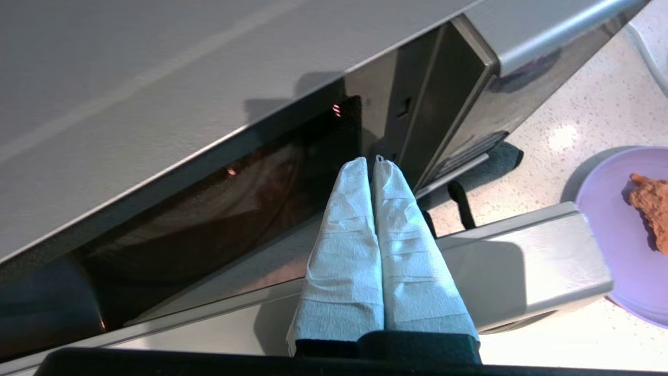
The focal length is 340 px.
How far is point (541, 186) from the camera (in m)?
0.40
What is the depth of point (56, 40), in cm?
14.9
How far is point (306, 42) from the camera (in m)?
0.14
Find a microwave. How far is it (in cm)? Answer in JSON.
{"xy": [191, 111], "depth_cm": 13.4}
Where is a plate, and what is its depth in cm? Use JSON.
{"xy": [636, 262], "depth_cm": 37.2}
